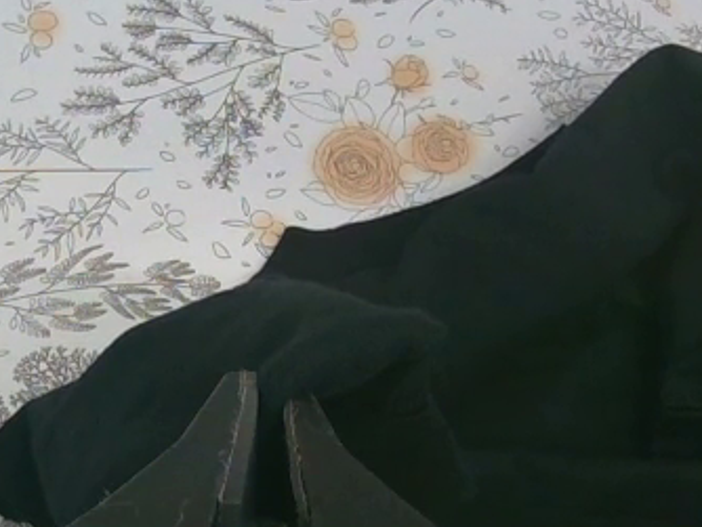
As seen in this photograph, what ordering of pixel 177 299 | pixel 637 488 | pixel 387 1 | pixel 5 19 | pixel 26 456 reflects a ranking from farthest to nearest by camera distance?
pixel 387 1, pixel 5 19, pixel 177 299, pixel 637 488, pixel 26 456

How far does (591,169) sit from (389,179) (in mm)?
85

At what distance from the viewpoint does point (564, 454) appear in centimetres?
32.3

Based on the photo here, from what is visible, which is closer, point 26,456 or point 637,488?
point 26,456

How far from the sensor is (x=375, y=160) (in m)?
0.375

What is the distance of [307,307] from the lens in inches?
6.53

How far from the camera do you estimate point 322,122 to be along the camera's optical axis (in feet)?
1.235

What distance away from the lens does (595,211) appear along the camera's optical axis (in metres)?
0.345

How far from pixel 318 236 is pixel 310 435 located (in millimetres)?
245

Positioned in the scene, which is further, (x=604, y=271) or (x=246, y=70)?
(x=246, y=70)

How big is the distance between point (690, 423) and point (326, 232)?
0.163 meters

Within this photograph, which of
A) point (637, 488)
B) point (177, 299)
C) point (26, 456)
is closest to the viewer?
point (26, 456)

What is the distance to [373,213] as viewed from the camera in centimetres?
36.6

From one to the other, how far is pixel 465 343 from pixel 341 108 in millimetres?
126

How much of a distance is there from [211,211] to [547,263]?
0.140 metres

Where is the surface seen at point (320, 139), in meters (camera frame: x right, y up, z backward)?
(-0.014, 0.055, -0.373)

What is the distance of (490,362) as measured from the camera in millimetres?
329

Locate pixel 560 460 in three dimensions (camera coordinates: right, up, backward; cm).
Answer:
(7.8, -7.5, -31.6)

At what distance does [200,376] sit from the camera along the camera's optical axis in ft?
0.594

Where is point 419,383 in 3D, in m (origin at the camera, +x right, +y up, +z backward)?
(0.013, -0.023, -0.159)

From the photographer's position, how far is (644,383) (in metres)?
0.348

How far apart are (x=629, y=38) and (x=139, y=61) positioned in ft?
0.790

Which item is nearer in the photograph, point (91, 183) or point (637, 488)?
point (637, 488)
